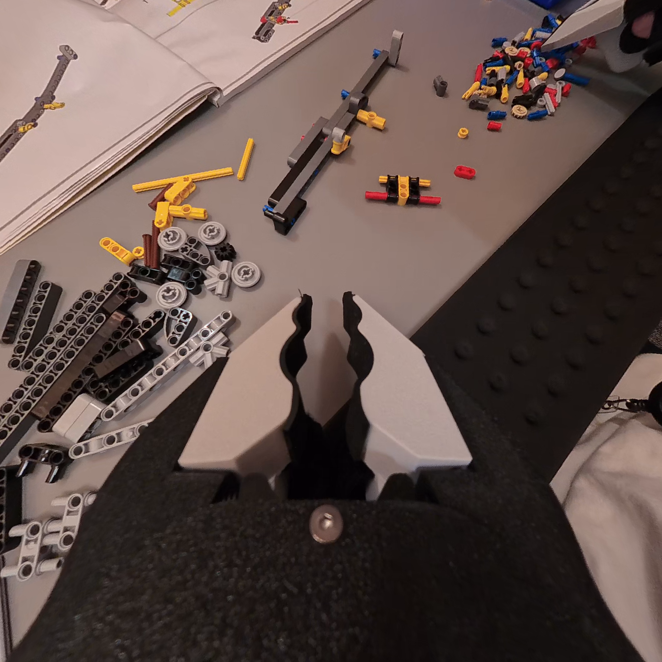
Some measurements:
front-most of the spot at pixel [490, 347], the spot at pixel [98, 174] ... the spot at pixel [490, 347]
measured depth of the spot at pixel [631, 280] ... 17.4 centimeters
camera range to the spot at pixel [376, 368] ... 9.1 centimeters
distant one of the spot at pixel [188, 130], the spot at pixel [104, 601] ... the spot at pixel [188, 130]
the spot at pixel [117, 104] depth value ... 21.6 centimeters
